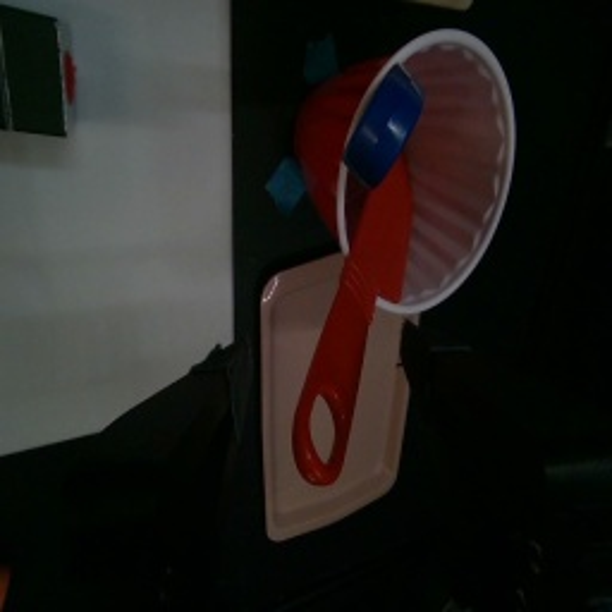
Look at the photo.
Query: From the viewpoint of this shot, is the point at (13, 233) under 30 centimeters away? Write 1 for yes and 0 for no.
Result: 1
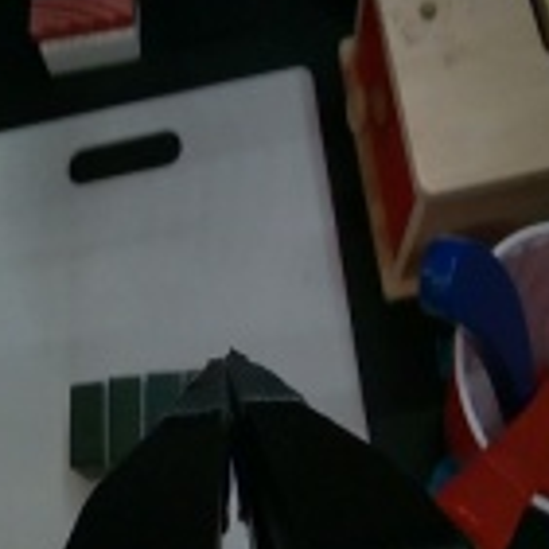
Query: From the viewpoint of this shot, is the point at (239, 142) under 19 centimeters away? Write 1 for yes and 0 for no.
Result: 0
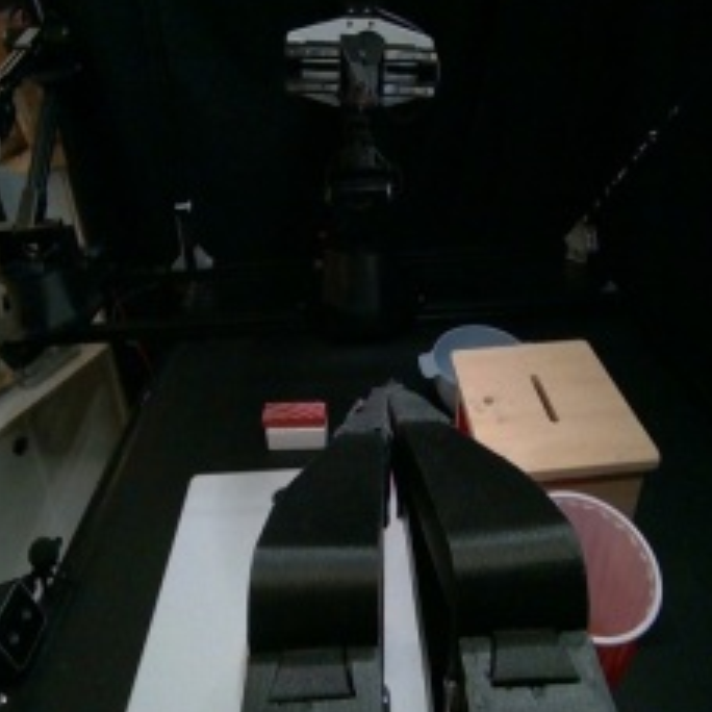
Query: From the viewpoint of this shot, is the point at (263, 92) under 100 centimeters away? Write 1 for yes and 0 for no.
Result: 1
